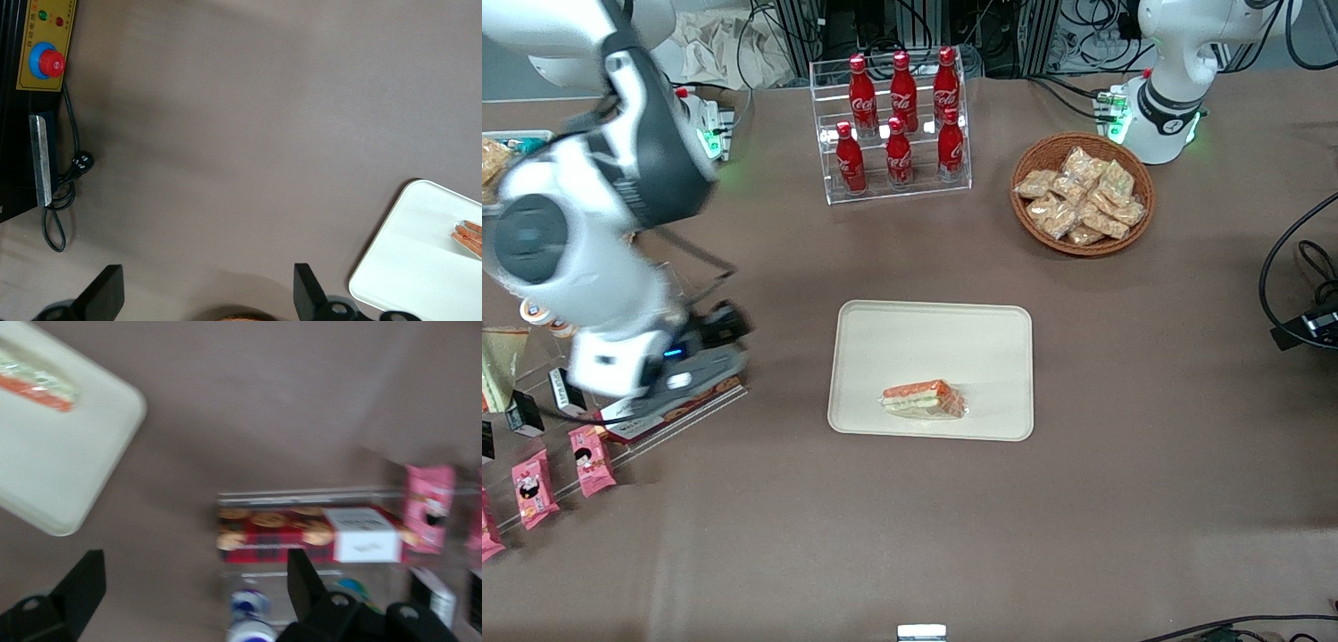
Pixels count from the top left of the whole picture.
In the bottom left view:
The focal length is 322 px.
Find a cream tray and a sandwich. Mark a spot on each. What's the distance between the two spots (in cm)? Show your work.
Cream tray: pixel (24, 458), depth ≈ 49.4 cm
Sandwich: pixel (18, 374), depth ≈ 46.4 cm
Difference across the image ≈ 12.5 cm
Depth difference = 49.4 - 46.4 = 3.0 cm
Straight-line distance = sqrt(difference across the image^2 + depth difference^2) = sqrt(12.5^2 + 3.0^2) = 12.9 cm
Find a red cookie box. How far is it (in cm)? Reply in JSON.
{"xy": [282, 536], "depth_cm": 38.8}
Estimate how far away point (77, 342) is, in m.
0.472
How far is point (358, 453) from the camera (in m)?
0.486
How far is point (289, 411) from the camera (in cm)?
48.0
